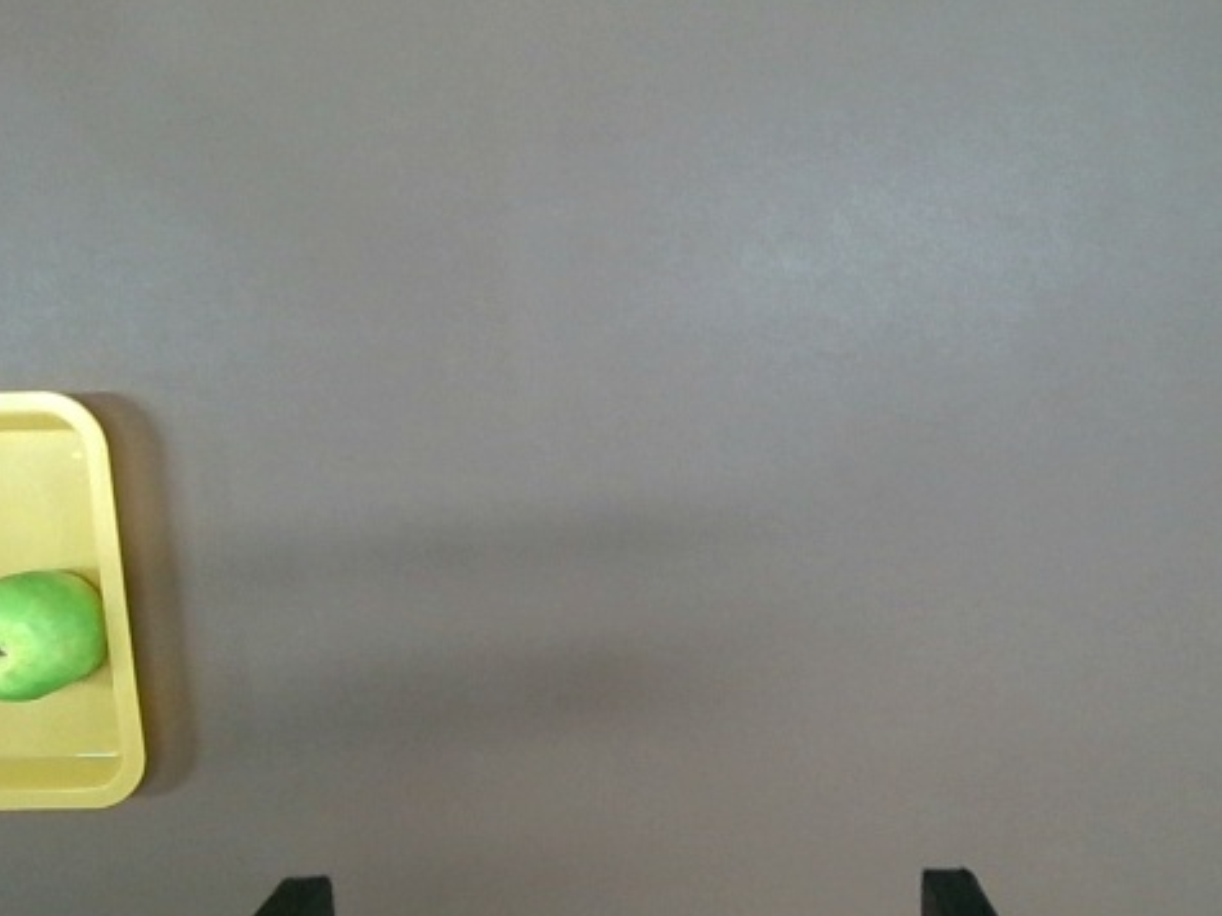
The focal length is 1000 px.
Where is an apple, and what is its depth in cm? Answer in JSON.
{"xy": [29, 636], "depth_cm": 56.9}
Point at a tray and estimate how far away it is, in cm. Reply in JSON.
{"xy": [119, 654], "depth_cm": 61.3}
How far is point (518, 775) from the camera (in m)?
0.649
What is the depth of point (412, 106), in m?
0.581
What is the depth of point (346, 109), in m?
0.583
